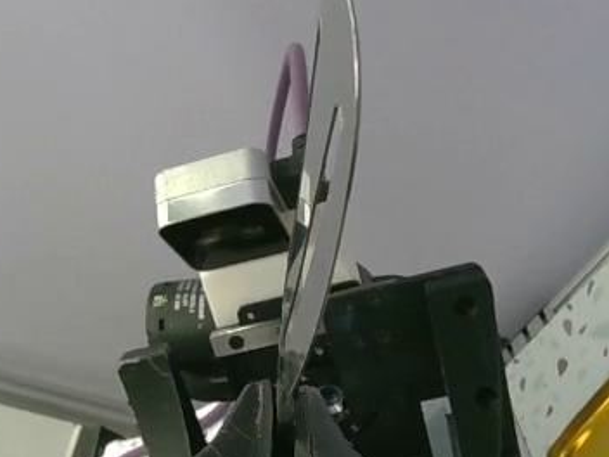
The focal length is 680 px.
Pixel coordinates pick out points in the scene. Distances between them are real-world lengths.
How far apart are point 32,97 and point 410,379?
49.2 centimetres

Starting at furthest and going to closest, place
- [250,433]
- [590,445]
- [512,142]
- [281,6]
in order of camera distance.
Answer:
[512,142]
[590,445]
[281,6]
[250,433]

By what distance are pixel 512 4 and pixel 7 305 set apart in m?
0.597

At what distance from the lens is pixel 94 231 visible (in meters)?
0.703

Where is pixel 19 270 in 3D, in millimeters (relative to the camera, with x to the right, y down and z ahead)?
(-306, 46, 725)

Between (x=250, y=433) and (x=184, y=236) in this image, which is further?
(x=184, y=236)

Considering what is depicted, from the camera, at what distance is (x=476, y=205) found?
72.3 centimetres

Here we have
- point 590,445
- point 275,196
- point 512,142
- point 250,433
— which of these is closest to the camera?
point 250,433

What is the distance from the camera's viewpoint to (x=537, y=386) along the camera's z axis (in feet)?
2.391

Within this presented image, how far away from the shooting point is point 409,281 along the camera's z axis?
0.809ft

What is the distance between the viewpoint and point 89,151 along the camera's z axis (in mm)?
651

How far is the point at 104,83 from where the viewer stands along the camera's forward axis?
61.5 cm

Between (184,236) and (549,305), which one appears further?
(549,305)

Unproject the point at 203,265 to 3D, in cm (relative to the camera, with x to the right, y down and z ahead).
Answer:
(-3.9, 1.5, 25.9)

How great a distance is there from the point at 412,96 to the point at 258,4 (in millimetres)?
163

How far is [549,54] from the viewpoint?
2.077 ft

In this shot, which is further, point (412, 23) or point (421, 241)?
point (421, 241)

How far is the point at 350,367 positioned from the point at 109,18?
43.6cm

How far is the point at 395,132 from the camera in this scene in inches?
26.27

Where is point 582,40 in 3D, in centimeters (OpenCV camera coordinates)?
(24.6, -16.4, 62.8)

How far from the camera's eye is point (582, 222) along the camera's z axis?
746 mm

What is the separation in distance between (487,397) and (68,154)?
526 millimetres

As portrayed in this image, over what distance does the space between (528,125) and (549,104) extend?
1.02 inches
